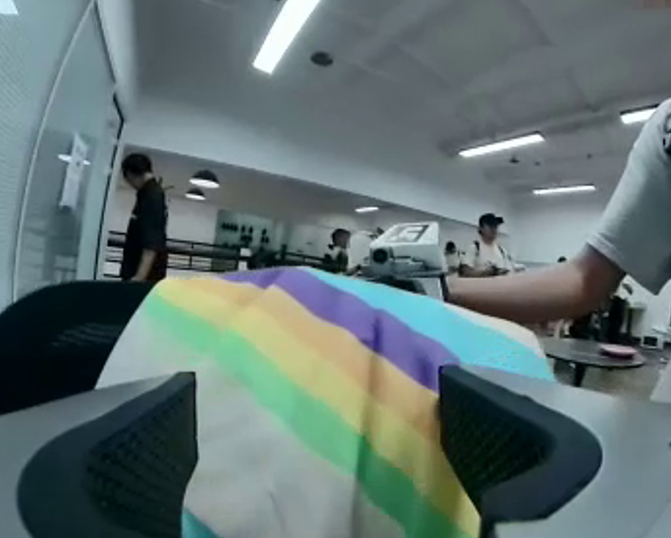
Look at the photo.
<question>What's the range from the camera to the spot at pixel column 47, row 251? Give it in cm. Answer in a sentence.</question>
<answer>Along the camera's viewing axis, the spot at pixel column 47, row 251 is 125 centimeters out.</answer>
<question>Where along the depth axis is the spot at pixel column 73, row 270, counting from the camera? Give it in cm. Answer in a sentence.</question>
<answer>The depth at the spot at pixel column 73, row 270 is 173 centimeters.</answer>
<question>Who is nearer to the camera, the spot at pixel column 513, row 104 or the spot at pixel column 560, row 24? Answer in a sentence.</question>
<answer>Of the spot at pixel column 513, row 104 and the spot at pixel column 560, row 24, the camera is closer to the spot at pixel column 560, row 24.</answer>
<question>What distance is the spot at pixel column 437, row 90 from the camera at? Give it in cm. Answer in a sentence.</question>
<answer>The spot at pixel column 437, row 90 lies at roughly 356 centimeters from the camera.</answer>
